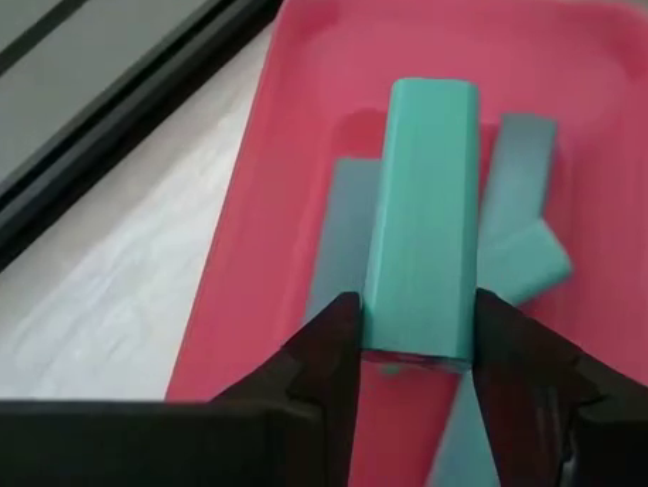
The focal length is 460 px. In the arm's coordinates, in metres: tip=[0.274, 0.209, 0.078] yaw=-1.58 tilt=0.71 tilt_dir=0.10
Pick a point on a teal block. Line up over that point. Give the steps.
Teal block: at (423, 232)
Going straight down, the gripper lands at: (400, 316)
Error right in the image ≈ 0.007 m
Error up in the image ≈ 0.015 m
Image right, in the arm's axes = (cos(yaw), sin(yaw)) = (cos(-1.58), sin(-1.58)) = (-0.009, -1.000)
Image up, in the arm's axes = (-sin(yaw), cos(yaw)) = (1.000, -0.009)
Move = error right × image right + error up × image up = 0.007 × (-0.009, -1.000) + 0.015 × (1.000, -0.009) = (0.015, -0.007) m
Goal = tip + move = (0.274, 0.209) + (0.015, -0.007) = (0.289, 0.202) m
Length of the move = √(0.015² + (-0.007)²) = 0.017 m
Lined up to begin with (within 0.02 m)? 0.017 < 0.02, so yes
